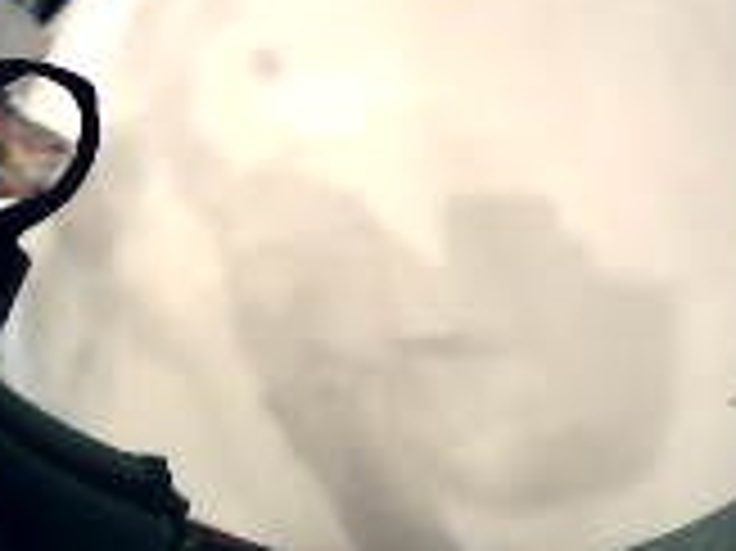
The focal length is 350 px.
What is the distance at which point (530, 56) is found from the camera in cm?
13.9

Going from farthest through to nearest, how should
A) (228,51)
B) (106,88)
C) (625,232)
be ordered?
(106,88), (228,51), (625,232)

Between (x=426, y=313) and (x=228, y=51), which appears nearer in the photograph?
(x=426, y=313)

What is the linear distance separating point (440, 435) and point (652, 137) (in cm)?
16.5

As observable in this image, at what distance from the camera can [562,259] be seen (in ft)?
0.460

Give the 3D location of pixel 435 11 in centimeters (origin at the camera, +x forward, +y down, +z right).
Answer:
(15.5, -14.5, 4.0)

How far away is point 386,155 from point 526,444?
0.151 meters

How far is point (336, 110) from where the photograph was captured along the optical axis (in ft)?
0.582

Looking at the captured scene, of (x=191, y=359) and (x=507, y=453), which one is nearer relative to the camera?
(x=507, y=453)

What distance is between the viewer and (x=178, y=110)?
8.98 inches

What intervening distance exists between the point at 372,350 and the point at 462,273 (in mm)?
55

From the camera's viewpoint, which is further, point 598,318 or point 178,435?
point 178,435

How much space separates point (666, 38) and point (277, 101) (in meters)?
0.227

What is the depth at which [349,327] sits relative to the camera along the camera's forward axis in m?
0.176

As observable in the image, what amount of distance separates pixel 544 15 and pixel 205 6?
0.279 meters

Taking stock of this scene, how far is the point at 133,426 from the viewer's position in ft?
0.792

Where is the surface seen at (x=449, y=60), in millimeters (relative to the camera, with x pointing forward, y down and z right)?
(154, -108, 43)

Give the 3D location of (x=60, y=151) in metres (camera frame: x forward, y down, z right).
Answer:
(0.274, -0.098, -0.322)

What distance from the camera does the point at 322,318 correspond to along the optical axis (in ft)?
0.595

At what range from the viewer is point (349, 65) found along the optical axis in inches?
6.87

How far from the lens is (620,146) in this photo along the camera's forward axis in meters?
0.127

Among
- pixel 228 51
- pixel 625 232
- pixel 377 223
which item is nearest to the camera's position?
pixel 625 232

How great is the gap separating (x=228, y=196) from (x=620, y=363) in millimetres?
224
